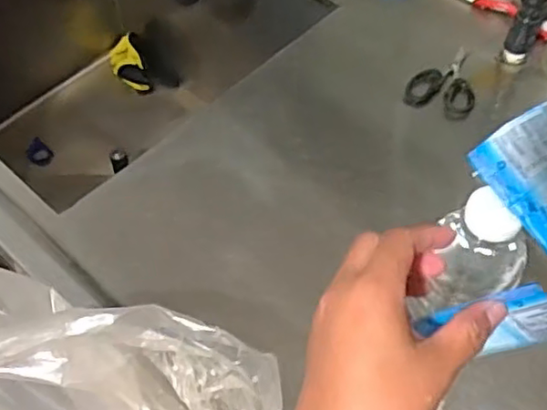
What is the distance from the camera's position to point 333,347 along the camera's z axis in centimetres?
30.3

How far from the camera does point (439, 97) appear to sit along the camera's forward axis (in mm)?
686

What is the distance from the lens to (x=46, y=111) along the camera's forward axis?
1.178 meters

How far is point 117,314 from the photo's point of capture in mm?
452

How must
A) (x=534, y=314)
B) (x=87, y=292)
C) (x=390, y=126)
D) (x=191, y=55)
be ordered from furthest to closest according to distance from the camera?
(x=191, y=55) > (x=390, y=126) > (x=87, y=292) > (x=534, y=314)

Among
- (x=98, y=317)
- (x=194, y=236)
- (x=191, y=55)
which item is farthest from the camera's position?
(x=191, y=55)

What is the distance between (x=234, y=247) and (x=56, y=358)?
0.190 meters

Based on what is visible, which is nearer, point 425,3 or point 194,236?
point 194,236

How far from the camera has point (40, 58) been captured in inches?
46.28

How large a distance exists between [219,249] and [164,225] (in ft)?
0.191

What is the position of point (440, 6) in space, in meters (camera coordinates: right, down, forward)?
(0.205, -0.244, 0.788)

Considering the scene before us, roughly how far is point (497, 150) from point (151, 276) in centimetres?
34.5

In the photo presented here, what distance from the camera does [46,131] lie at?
116.7 cm

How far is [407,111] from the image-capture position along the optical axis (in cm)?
68.1

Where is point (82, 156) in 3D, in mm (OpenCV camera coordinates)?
(-356, -91, 1157)

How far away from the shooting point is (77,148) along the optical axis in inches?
45.76

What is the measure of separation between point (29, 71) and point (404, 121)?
0.788 metres

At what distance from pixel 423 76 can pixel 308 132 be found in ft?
0.458

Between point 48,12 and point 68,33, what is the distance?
55 millimetres

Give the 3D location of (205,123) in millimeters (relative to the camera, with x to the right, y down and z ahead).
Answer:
(-74, -89, 683)

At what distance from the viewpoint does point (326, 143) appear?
26.21 inches

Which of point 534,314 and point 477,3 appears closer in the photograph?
point 534,314

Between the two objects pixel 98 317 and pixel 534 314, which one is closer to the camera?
pixel 534 314
